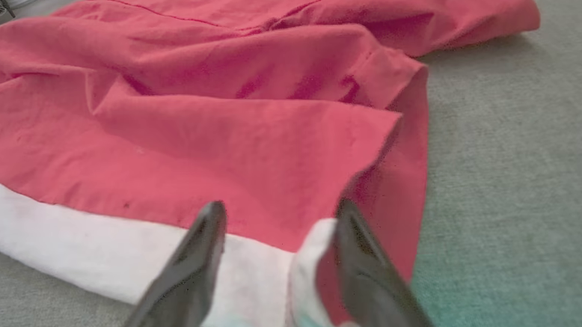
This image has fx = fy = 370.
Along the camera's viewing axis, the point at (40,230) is 14.6 centimeters out.
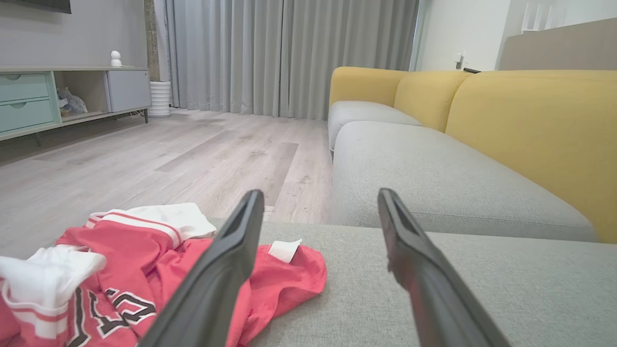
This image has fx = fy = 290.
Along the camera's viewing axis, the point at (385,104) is 270.5 centimeters out.
